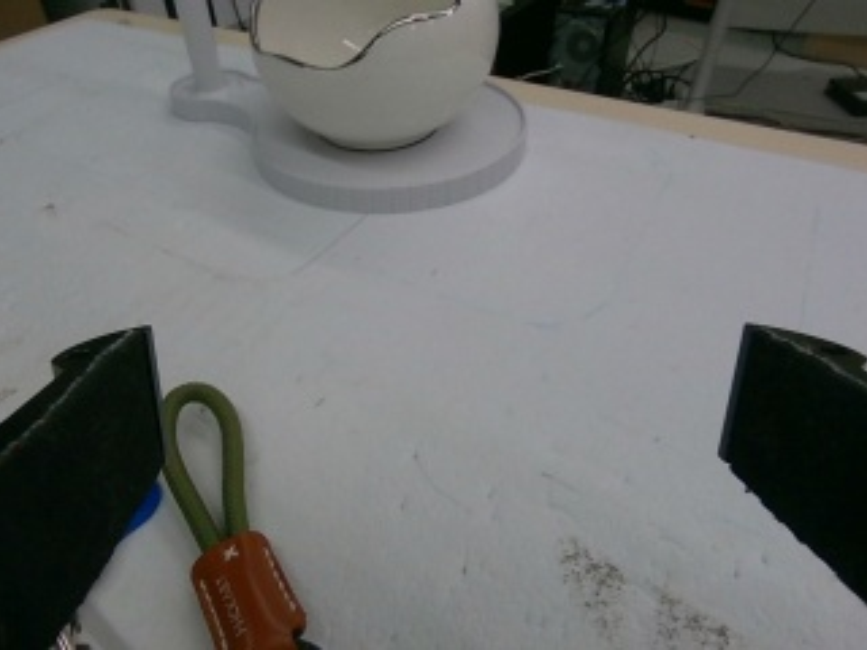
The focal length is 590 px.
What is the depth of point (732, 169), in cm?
32.4
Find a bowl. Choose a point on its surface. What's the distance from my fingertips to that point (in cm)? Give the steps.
Where the fingertips would meet: at (425, 358), depth ≈ 11.2 cm
Bowl: at (372, 66), depth ≈ 27.3 cm
Forward = object depth - fingertip depth = 27.3 - 11.2 = 16.1 cm
Right of the fingertips ≈ -1.2 cm
Down from the fingertips ≈ -12.6 cm
Distance = √(forward² + right² + down²) = √(16.1² + (-1.2)² + (-12.6)²) = 20.5 cm
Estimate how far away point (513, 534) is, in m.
0.180
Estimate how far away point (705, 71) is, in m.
1.581
